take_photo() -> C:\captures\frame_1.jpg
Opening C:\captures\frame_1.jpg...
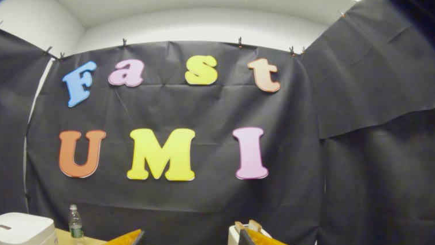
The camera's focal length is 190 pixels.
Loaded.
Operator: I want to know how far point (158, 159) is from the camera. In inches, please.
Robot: 36.1
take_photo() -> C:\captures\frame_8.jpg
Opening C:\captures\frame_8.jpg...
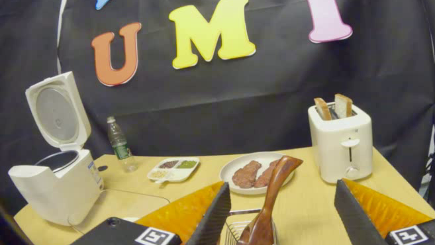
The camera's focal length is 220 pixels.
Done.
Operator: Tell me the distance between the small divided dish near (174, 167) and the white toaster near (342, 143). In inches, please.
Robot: 21.0
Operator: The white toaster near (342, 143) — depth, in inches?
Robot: 14.7
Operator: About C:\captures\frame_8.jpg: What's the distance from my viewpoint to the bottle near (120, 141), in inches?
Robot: 28.5
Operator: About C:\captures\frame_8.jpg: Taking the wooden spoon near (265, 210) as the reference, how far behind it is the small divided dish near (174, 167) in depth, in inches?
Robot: 17.4
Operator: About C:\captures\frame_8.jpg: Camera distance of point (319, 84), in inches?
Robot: 27.8
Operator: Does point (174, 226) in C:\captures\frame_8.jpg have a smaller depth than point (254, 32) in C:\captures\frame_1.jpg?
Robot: yes
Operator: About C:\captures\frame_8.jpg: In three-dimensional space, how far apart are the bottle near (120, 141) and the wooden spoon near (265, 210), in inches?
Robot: 24.5
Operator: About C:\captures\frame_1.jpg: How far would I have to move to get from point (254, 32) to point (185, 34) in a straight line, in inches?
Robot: 24.9
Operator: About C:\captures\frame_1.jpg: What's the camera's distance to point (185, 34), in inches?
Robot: 59.8
